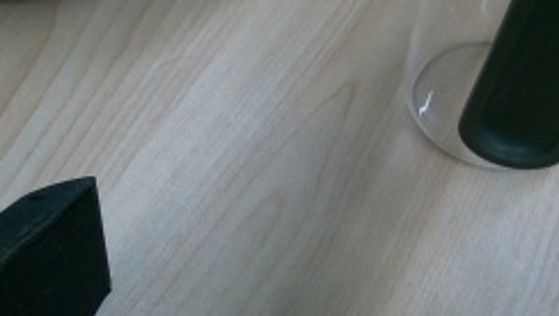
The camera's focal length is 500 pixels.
The estimated depth of the spot at (337, 259) from the camera is 14 centimetres.
Between the spot at (289, 161) and the spot at (468, 131), the one that lies farther from the camera is the spot at (289, 161).
The spot at (441, 214) sits 15 centimetres from the camera.
Measured from the camera, the spot at (276, 131) is 16 centimetres away.
The z-distance from the camera to the spot at (111, 191) is 16 centimetres.
The spot at (301, 168) lies at roughly 16 centimetres from the camera.
In the real scene, the spot at (111, 191) and the spot at (441, 214) are separated by 10 centimetres, point to point.
The real-world distance between the spot at (337, 259) and the spot at (468, 131) is approximately 7 centimetres.
